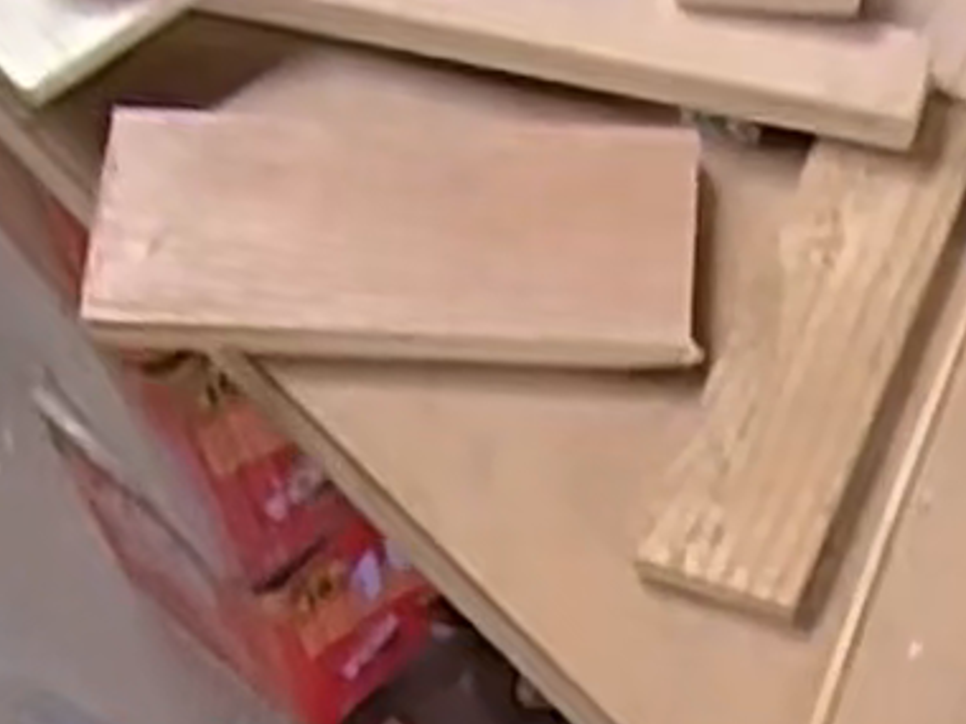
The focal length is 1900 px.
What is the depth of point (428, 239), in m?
0.608
